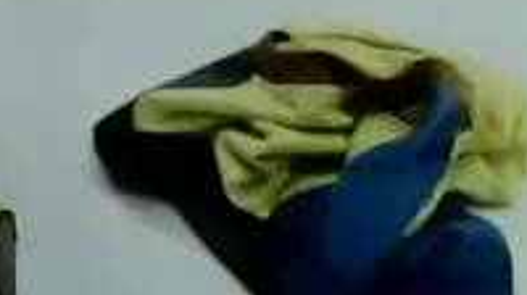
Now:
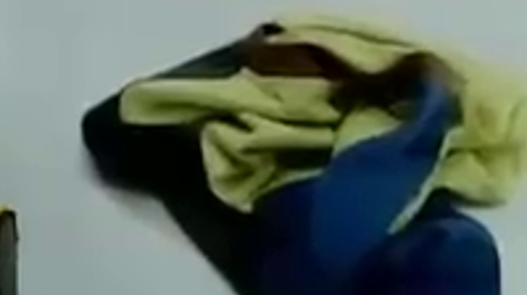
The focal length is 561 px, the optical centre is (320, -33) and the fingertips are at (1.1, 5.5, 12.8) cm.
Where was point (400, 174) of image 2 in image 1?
[413, 178]
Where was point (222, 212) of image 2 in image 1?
[238, 217]
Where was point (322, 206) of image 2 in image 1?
[337, 211]
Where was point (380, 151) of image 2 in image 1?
[393, 156]
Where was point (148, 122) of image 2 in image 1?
[161, 130]
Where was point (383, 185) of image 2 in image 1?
[397, 189]
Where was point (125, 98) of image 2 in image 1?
[138, 107]
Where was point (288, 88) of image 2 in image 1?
[301, 95]
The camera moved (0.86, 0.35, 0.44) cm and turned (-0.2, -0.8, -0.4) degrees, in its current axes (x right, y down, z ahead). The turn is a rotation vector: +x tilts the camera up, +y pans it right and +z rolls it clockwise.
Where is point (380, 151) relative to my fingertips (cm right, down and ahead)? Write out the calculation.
Same point in image 1: (393, 156)
Lens distortion: small
Without the rotation = (393, 156) rotated by (0.2, 0.8, 0.4) degrees = (400, 155)
Parallax in x = 400 - 380 = 20 px
Pixels from centre = 400 - 320 = 80 px
Depth = (focal length * move right - pixels from centre * move ahead) / parallax = (561 * 0.86 - 80 * 0.44) / 20 = (482.46 - 35.2) / 20 = 447.26 / 20 = 22.4 cm
Right of the camera: about 2.5 cm
Down from the camera: about 7.7 cm
Offset = (right, down, depth) - fingertips = (2.5, 7.7, 22.4) - (1.1, 5.5, 12.8) = (1.4, 2.2, 9.6) cm
Would the fingertips close on that exact spot? no
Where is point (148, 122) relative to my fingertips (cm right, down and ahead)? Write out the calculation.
Same point in image 1: (161, 130)
Lens distortion: large, but it mostly cancels out here
Without the rotation = (161, 130) rotated by (0.2, 0.8, 0.4) degrees = (168, 126)
Parallax in x = 168 - 148 = 20 px
Pixels from centre = 168 - 320 = -152 px
Depth = (focal length * move right - pixels from centre * move ahead) / parallax = (561 * 0.86 - (-152) * 0.44) / 20 = (482.46 - (-66.88)) / 20 = 549.34 / 20 = 27.5 cm
Right of the camera: about -8.9 cm
Down from the camera: about 8.1 cm
Offset = (right, down, depth) - fingertips = (-8.9, 8.1, 27.5) - (1.1, 5.5, 12.8) = (-10.0, 2.6, 14.7) cm
Would the fingertips close on that exact spot? no
